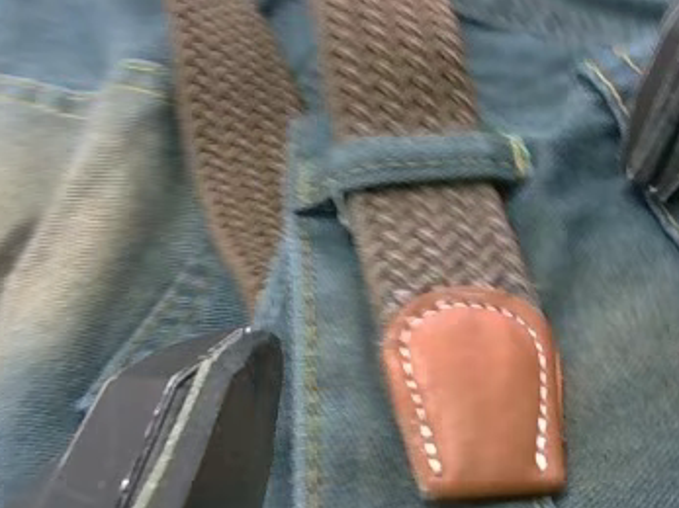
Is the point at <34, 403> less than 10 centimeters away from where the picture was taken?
No
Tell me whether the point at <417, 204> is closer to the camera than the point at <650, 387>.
No
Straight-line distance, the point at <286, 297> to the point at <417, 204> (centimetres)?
3.1 centimeters
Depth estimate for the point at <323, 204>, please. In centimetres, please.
15.3 centimeters
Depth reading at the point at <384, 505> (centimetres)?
11.3 centimeters
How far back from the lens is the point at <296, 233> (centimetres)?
15.0 centimeters
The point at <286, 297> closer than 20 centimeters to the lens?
Yes
